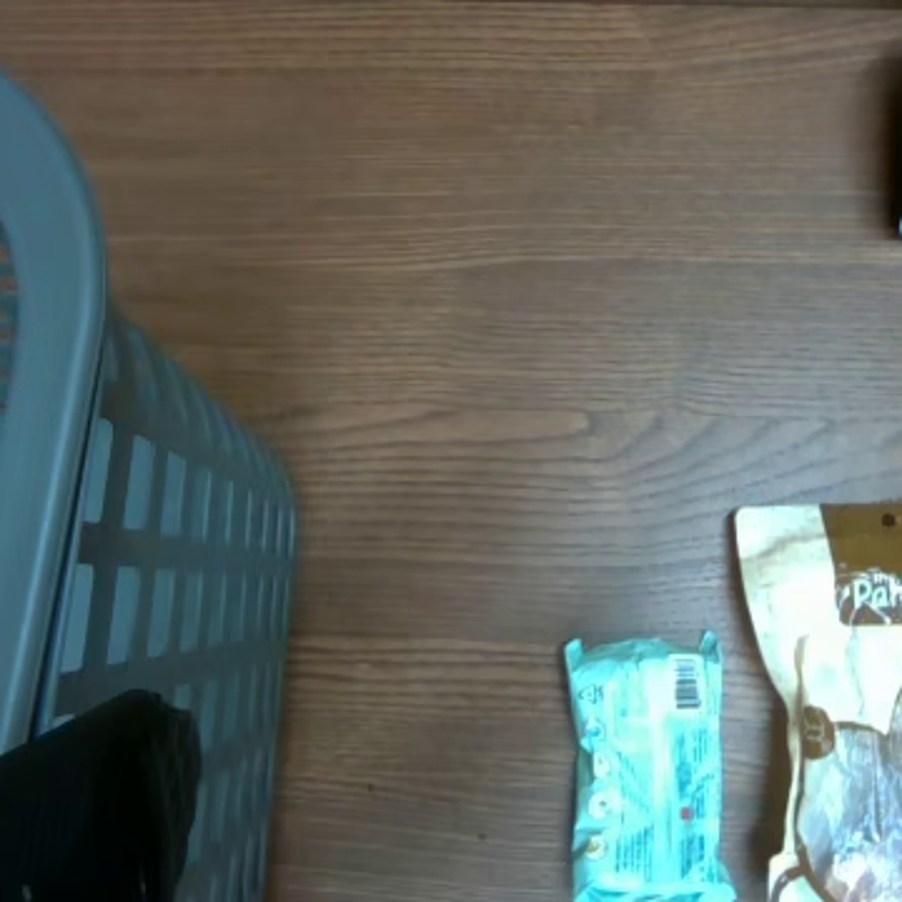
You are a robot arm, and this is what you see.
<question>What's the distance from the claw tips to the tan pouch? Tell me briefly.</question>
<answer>approx 335 mm</answer>
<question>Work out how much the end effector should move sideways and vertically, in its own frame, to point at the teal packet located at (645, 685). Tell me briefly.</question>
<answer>It's 35 mm right and 202 mm down.</answer>
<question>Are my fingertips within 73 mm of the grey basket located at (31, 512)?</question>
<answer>No.</answer>
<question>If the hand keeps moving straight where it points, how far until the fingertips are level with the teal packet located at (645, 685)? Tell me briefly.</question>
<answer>Close to 235 mm.</answer>
